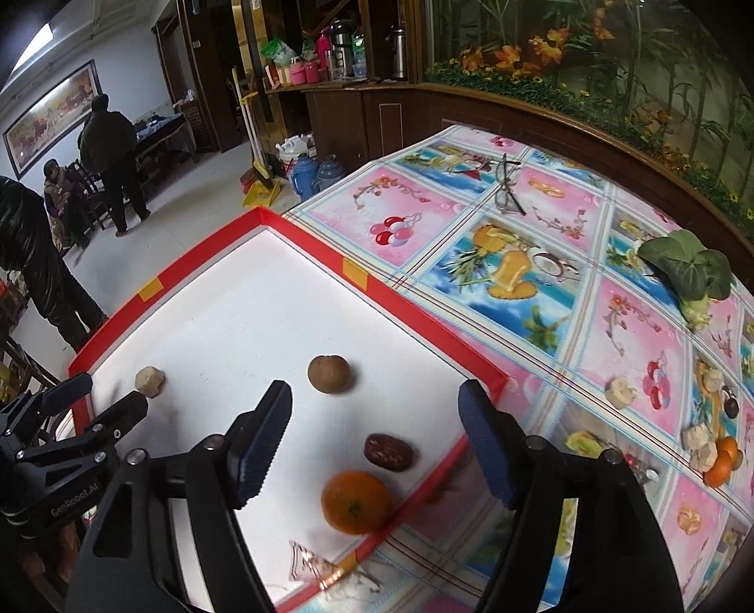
Prompt: Along the camera's left-right direction, which way would the dark red date have to move to get farther from the beige chunk: left or right?
Response: right

Prompt: Were the beige chunk and the orange at (356, 502) swapped, would the camera then see the beige chunk to the left or right of the orange at (356, 502)?
Response: right

Prompt: If the items were numbered upward starting from the bottom of the picture, which of the round brown fruit at (329, 372) or the orange at (356, 502) gets the larger number?
Response: the round brown fruit

Prompt: In a depth visualization where nearer surfaces are drawn brighter, which would appear darker, the beige chunk or the orange at (356, 502)?
Response: the beige chunk

